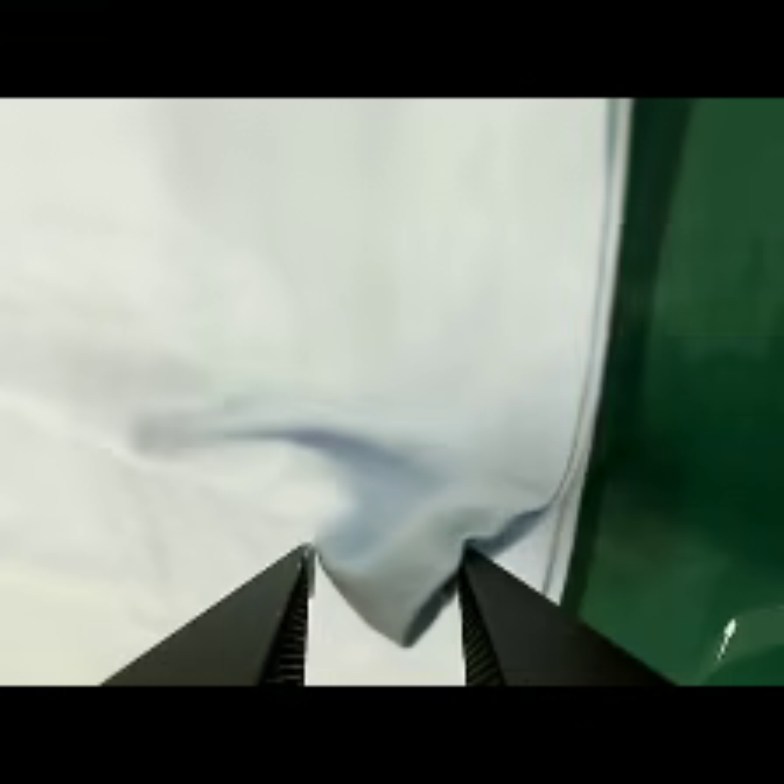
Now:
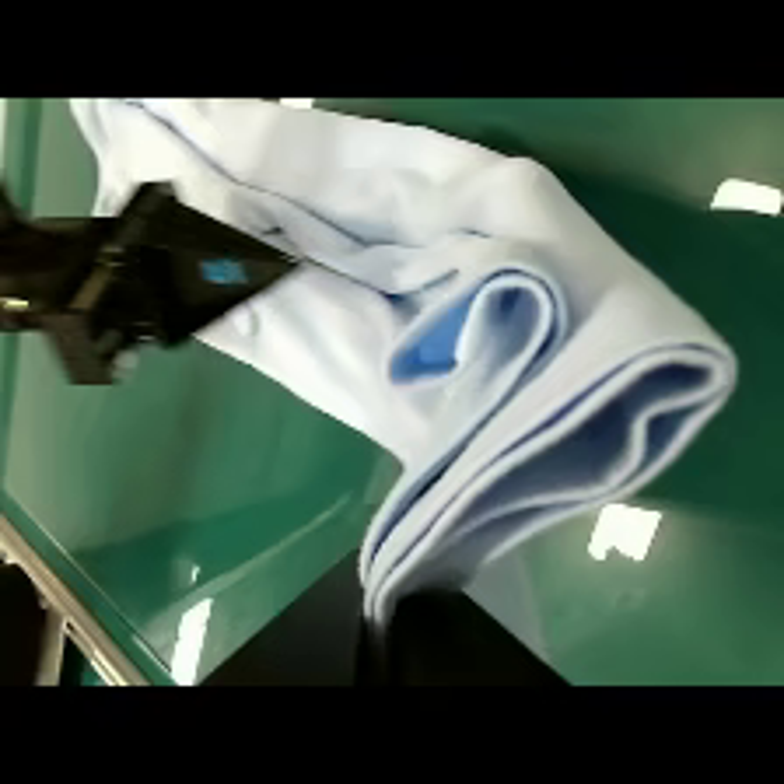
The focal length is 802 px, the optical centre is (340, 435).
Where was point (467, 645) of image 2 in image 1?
on the gripper
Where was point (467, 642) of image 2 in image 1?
on the gripper
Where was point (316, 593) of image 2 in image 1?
on the gripper
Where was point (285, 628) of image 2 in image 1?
on the gripper
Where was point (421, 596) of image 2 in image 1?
on the gripper
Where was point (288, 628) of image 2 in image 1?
on the gripper
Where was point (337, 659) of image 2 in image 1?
on the gripper
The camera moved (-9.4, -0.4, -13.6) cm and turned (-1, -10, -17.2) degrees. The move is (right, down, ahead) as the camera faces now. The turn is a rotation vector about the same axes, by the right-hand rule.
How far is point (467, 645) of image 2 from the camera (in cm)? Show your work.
Same point in image 1: it moves with the camera, so can't triangulate
Estimated depth ~ 11.8 cm
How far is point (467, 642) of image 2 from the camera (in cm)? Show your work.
Same point in image 1: it moves with the camera, so can't triangulate
Estimated depth ~ 11.9 cm
